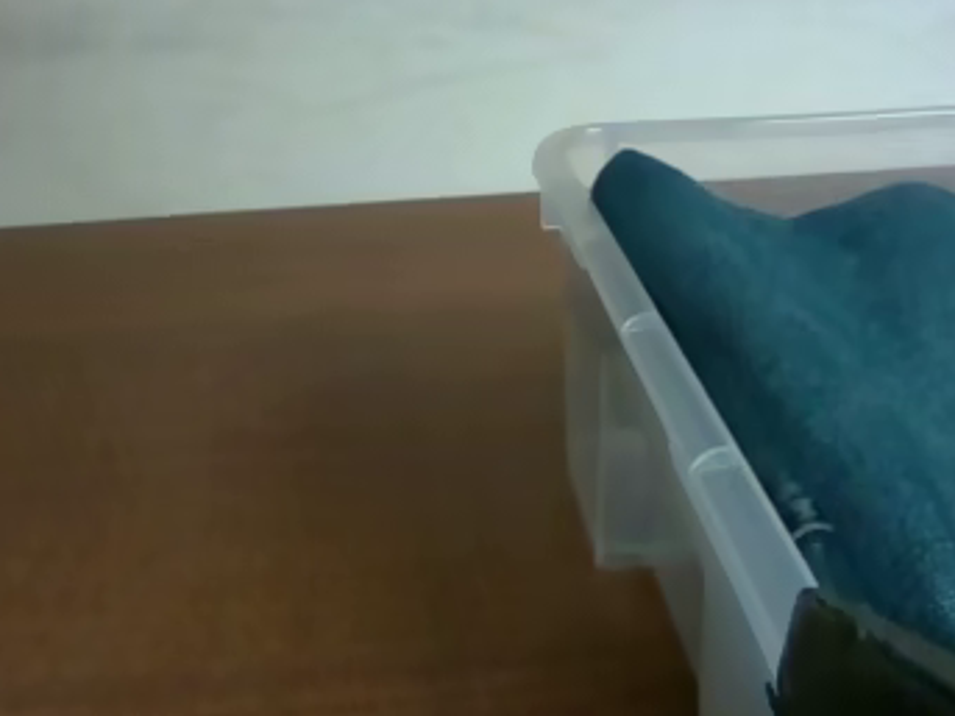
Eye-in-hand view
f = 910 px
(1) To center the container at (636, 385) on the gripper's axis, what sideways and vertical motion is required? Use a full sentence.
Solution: To center the container at (636, 385) on the tool axis, the gripper moves 67 mm to the right and 33 mm down.
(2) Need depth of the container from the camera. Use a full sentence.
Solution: The estimated depth of the container from the camera is 209 mm.
